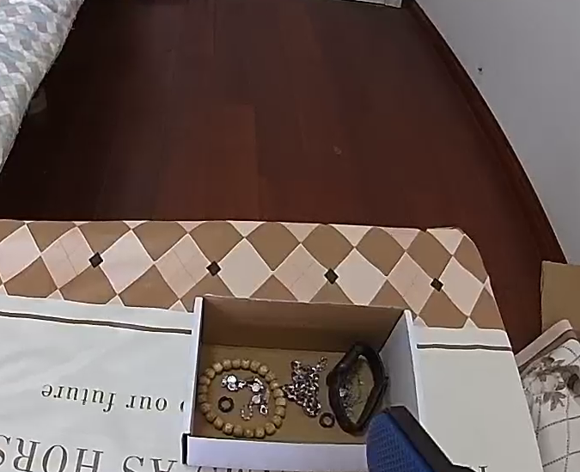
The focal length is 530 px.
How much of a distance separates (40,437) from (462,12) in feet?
6.01

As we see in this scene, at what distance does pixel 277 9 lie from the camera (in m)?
2.00

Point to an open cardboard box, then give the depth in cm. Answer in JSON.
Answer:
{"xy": [402, 360], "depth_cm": 42.8}

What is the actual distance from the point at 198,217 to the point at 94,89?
0.63 metres

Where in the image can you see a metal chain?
[303,382]

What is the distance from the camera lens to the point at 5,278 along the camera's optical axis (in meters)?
0.48

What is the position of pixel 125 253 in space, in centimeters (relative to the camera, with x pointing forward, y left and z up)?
(52.1, 16.7, -1.7)

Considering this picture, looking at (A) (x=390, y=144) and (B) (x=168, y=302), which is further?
(A) (x=390, y=144)

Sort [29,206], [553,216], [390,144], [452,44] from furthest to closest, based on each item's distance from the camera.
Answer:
[452,44]
[390,144]
[553,216]
[29,206]

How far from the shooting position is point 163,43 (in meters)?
1.71

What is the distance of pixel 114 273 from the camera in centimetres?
50.3

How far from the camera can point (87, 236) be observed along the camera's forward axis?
1.732 feet

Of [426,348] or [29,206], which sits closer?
[426,348]

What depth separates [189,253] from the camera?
21.02 inches

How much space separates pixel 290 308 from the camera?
43.3cm

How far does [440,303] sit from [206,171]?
862 millimetres

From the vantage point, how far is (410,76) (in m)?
1.78

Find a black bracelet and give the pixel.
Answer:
(355, 390)

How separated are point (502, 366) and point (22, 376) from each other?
46.6cm

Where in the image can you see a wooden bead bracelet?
(213, 373)

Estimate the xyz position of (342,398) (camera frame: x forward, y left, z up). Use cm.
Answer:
(44.8, -5.0, -14.0)
